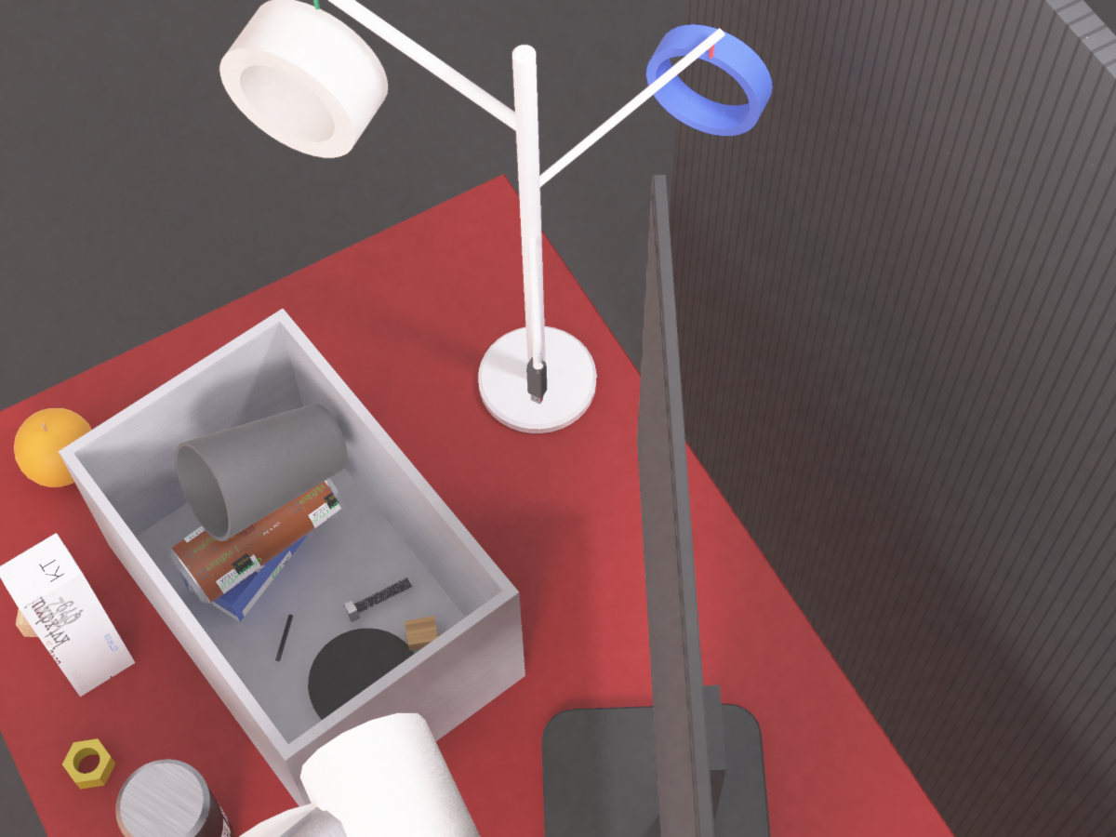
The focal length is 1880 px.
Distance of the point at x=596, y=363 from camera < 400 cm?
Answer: Yes
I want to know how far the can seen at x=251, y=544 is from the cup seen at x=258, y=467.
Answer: 9 cm
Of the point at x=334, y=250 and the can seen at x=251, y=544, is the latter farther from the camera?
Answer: No
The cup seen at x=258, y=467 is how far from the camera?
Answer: 138 cm
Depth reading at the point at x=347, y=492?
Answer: 156 cm
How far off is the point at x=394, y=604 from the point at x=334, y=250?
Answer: 99 cm
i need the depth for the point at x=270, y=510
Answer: 140 cm
